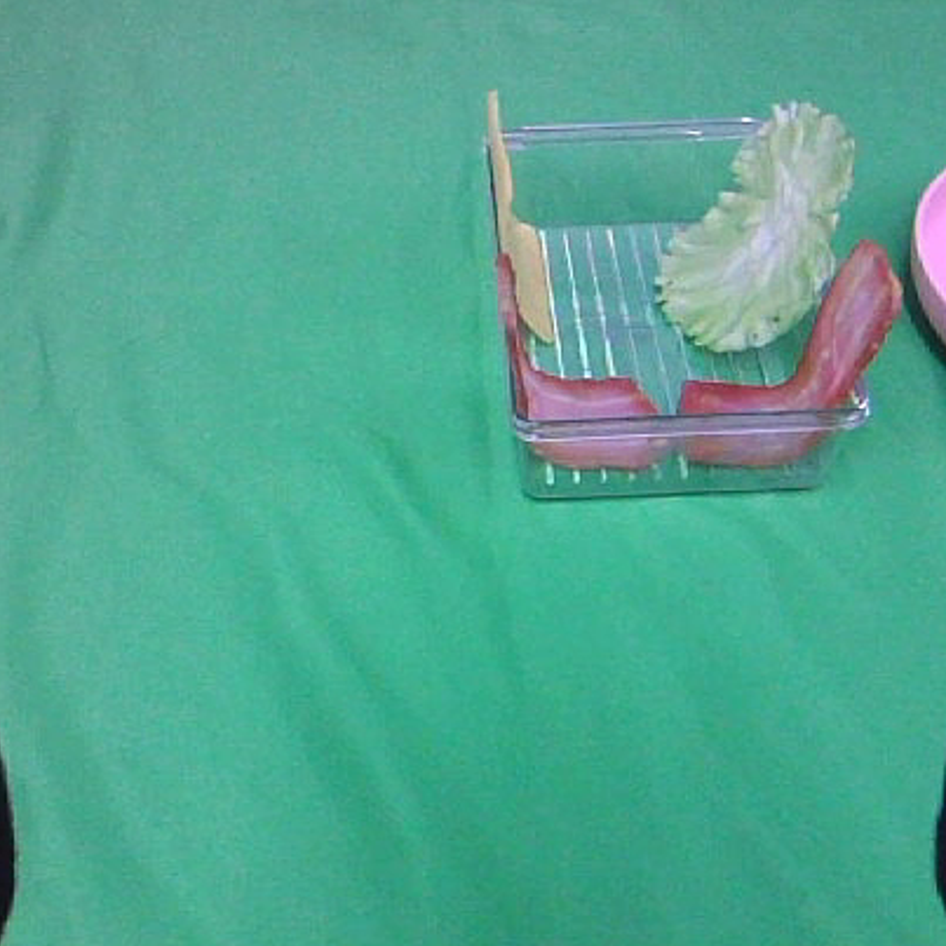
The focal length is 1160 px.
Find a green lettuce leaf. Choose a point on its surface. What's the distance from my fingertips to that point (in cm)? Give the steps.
Where the fingertips would meet: pixel (474, 793), depth: about 12.1 cm
Green lettuce leaf: pixel (742, 275), depth: about 49.8 cm
Forward = object depth - fingertip depth = 49.8 - 12.1 = 37.7 cm
Right of the fingertips: about 11.5 cm
Down from the fingertips: about -12.3 cm
Distance = sqrt(forward^2 + right^2 + down^2) = sqrt(37.7^2 + 11.5^2 + (-12.3)^2) = 41.3 cm
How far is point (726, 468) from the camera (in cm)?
46.7
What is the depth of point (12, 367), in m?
0.51
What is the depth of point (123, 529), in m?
0.45
